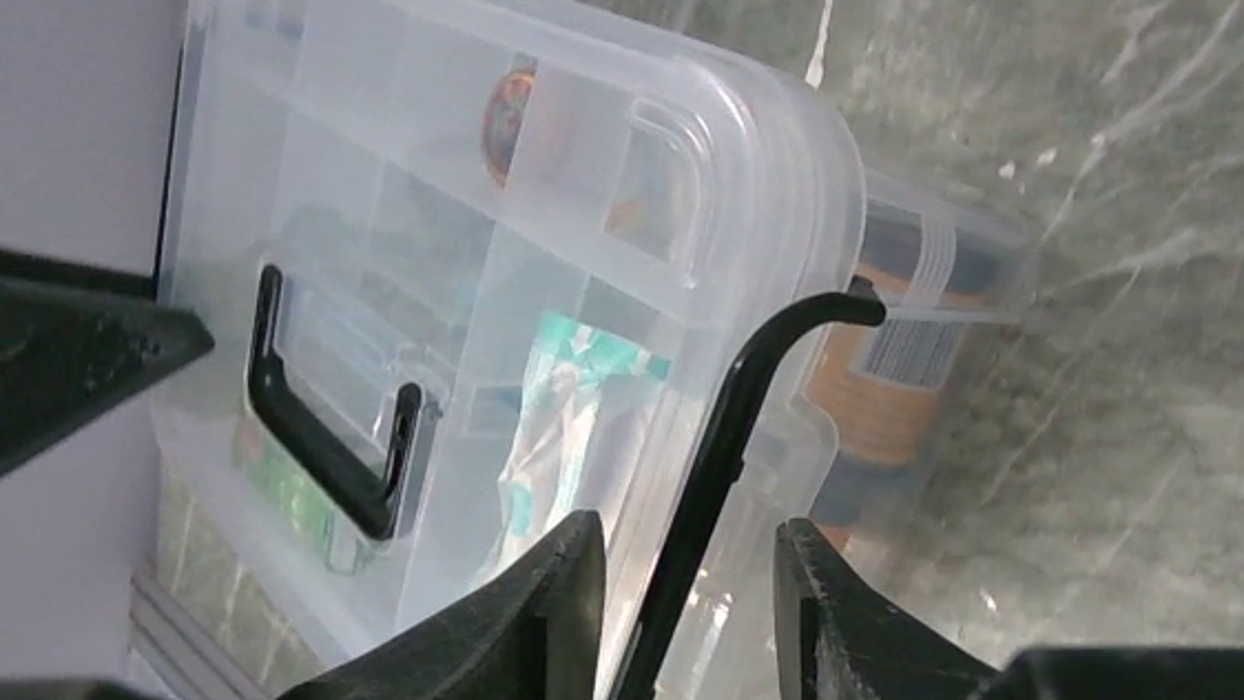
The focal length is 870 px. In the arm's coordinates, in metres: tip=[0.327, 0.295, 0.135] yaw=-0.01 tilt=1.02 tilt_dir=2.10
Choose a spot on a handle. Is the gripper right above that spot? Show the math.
Handle: pixel (370, 497)
Spot straight below the gripper: (706, 524)
Offset right in the image ≈ -0.094 m
Offset up in the image ≈ -0.003 m
Image right, in the arm's axes = (cos(yaw), sin(yaw)) = (cos(-0.01), sin(-0.01)) = (1.000, -0.010)
Image up, in the arm's axes = (-sin(yaw), cos(yaw)) = (0.010, 1.000)
Move = offset right × image right + offset up × image up = -0.094 × (1.000, -0.010) + (-0.003) × (0.010, 1.000) = (-0.094, -0.002) m
Target = tip + move = (0.327, 0.295) + (-0.094, -0.002) = (0.233, 0.293) m
Distance to move = √((-0.094)² + (-0.002)²) = 0.094 m
Lined up (within 0.02 m)? 0.094 ≥ 0.02, so no
